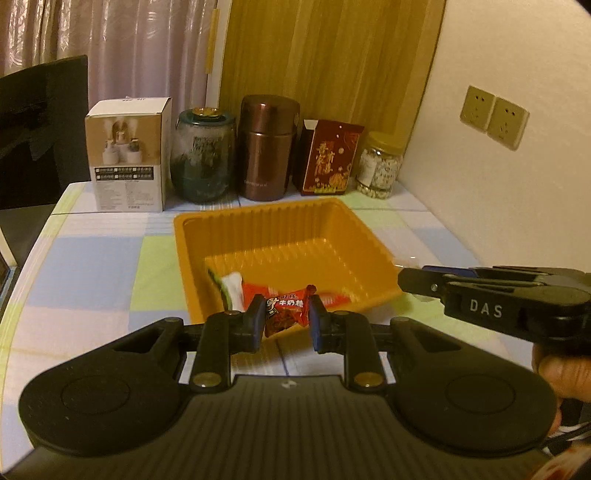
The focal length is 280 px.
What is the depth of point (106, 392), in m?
0.047
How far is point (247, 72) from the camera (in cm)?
47.7
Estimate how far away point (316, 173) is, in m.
0.561
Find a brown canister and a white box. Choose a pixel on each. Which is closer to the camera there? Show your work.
Brown canister: at (267, 127), depth ≈ 46.6 cm
White box: at (128, 132), depth ≈ 36.0 cm
Depths: 36.0 < 46.6
Answer: white box
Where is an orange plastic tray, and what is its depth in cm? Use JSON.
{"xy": [286, 247], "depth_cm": 45.0}
